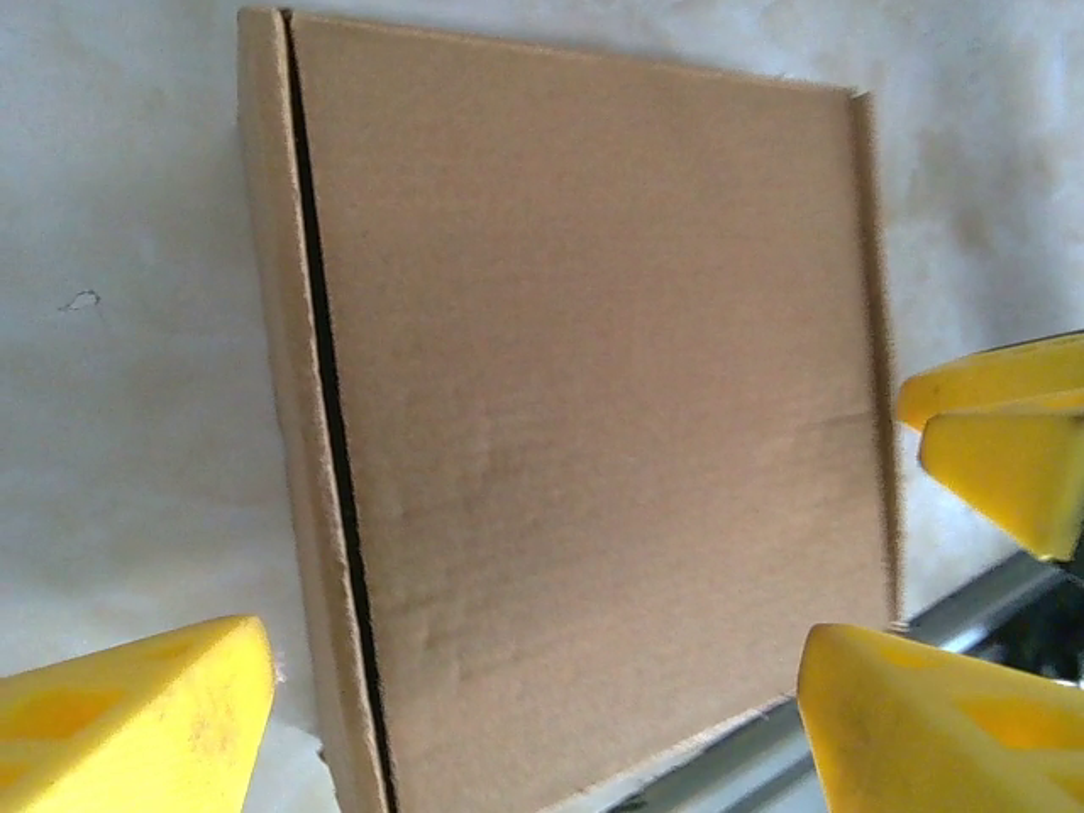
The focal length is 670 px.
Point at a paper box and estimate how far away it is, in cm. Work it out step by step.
Position in the image: (576, 424)
Opposite edges: (549, 50), (610, 777)
Size in the image = sqrt((610 - 549)^2 + (777 - 50)^2) = 730 px
True size: about 14.8 cm
Distance = focal length * true size / size in the image = 670 * 14.8 / 730 = 13.6 cm
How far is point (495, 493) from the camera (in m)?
0.123
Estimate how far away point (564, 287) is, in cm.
13.0
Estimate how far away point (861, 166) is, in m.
0.175
